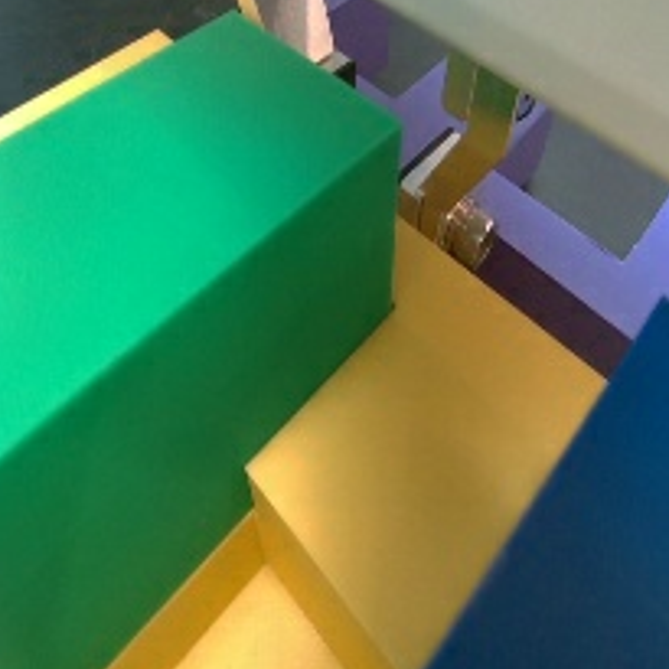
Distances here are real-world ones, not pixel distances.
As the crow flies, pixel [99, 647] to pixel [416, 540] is 4.4 cm.
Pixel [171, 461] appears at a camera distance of 6.1 cm.
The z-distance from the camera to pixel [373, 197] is 6.9 cm.
